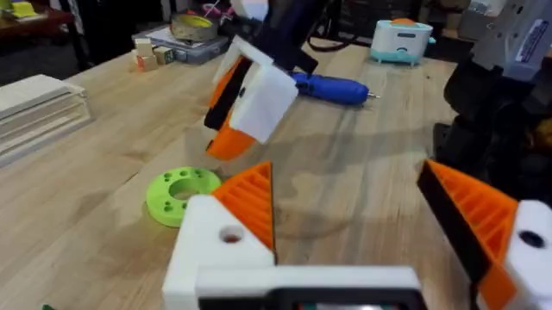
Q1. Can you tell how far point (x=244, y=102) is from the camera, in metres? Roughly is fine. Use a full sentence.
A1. In camera coordinates, point (x=244, y=102) has a depth of 0.26 m.

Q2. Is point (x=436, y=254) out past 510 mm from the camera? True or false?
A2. False.

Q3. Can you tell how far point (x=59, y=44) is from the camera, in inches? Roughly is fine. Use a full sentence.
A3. From the lens, point (x=59, y=44) is about 121 in away.

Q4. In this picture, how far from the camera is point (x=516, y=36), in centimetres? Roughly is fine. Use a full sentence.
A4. Looking through the camera, point (x=516, y=36) is about 34 cm away.

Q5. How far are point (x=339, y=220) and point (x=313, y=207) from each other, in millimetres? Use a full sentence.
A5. The straight-line distance between point (x=339, y=220) and point (x=313, y=207) is 34 mm.

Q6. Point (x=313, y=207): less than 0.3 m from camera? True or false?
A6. False.

